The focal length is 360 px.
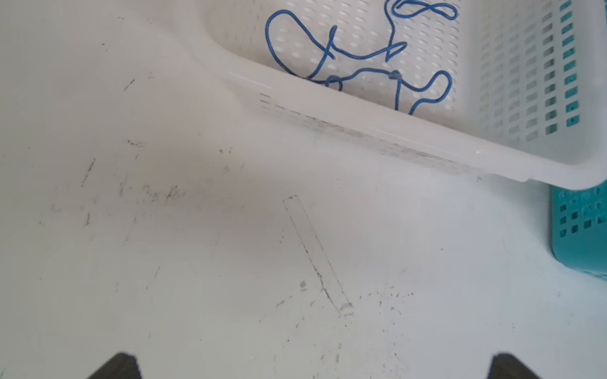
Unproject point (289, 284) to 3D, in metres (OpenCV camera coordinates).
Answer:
(-0.009, 0.061, 0.249)

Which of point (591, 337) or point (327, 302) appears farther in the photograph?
point (591, 337)

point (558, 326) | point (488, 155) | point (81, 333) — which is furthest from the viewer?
point (558, 326)

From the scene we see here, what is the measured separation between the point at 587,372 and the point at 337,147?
25.6cm

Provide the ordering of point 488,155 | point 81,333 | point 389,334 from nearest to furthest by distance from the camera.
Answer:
point 488,155 < point 81,333 < point 389,334

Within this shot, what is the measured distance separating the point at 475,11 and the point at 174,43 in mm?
291

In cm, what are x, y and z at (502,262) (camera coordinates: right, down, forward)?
(16.2, 5.5, 28.6)

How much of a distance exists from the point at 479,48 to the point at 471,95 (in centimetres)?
4.8

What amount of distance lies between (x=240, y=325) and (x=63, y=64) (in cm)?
21.6

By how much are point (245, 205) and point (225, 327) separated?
0.077 metres

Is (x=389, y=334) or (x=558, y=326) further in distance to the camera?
(x=558, y=326)

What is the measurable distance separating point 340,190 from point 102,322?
17.6 centimetres

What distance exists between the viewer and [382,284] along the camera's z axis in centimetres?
26.1

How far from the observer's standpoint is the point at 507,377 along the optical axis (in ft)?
0.284

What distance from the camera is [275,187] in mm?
265

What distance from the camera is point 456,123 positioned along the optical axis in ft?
1.020

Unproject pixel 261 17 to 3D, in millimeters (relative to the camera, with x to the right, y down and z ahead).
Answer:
(-34, -135, 289)

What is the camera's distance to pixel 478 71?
12.43 inches

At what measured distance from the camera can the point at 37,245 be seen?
0.226 meters

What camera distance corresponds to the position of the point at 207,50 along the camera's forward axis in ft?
0.550

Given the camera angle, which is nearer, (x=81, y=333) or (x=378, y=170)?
(x=81, y=333)

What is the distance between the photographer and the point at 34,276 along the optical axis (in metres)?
0.221

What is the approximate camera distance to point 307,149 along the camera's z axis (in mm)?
279
